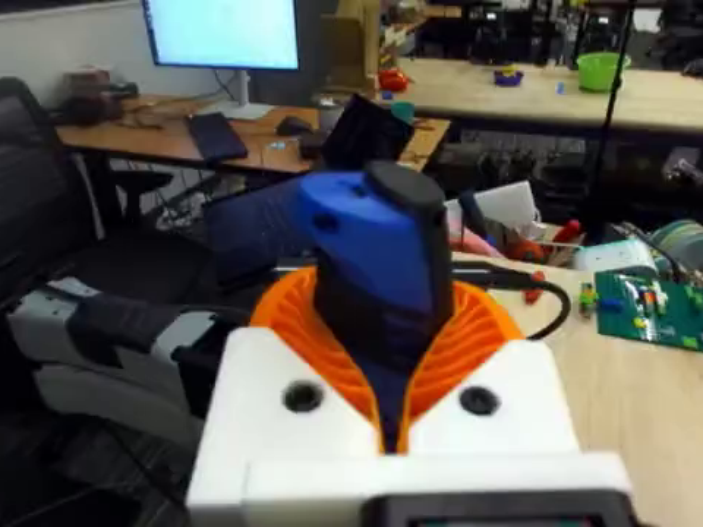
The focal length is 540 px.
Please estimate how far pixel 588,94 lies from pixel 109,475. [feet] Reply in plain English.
Best guess: 7.5ft.
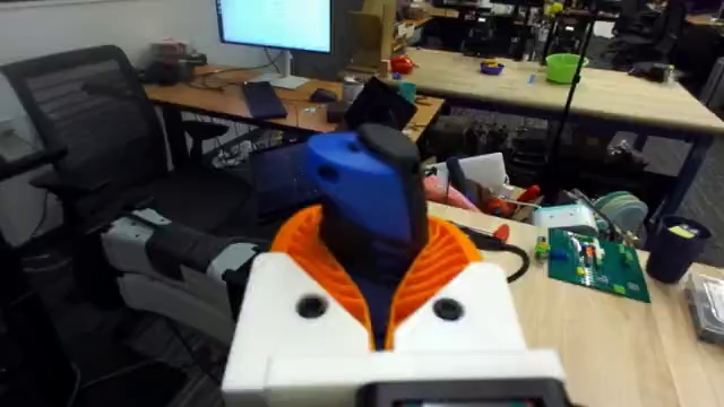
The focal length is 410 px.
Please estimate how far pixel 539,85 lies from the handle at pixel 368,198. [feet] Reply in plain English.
Best guess: 7.8ft.
